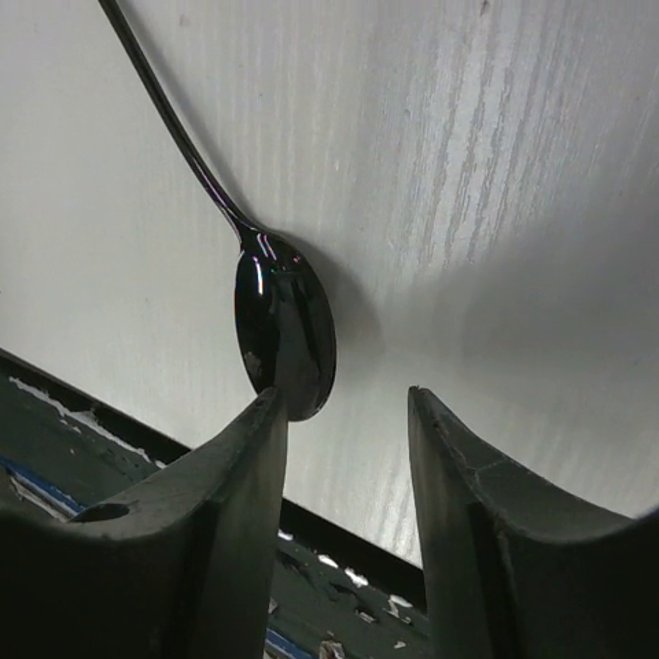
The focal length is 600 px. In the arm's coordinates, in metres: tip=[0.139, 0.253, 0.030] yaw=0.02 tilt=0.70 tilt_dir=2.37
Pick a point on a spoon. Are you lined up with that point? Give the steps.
Spoon: at (284, 331)
Going straight down, the gripper lands at: (389, 361)
Gap right in the image ≈ -0.025 m
Gap up in the image ≈ 0.009 m
Image right, in the arm's axes = (cos(yaw), sin(yaw)) = (cos(0.02), sin(0.02)) = (1.000, 0.020)
Image up, in the arm's axes = (-sin(yaw), cos(yaw)) = (-0.020, 1.000)
Move = gap right × image right + gap up × image up = -0.025 × (1.000, 0.020) + 0.009 × (-0.020, 1.000) = (-0.025, 0.008) m
Target = tip + move = (0.139, 0.253) + (-0.025, 0.008) = (0.114, 0.261) m
Distance to move = √((-0.025)² + 0.008²) = 0.026 m
Lined up (within 0.02 m)? 0.026 ≥ 0.02, so no
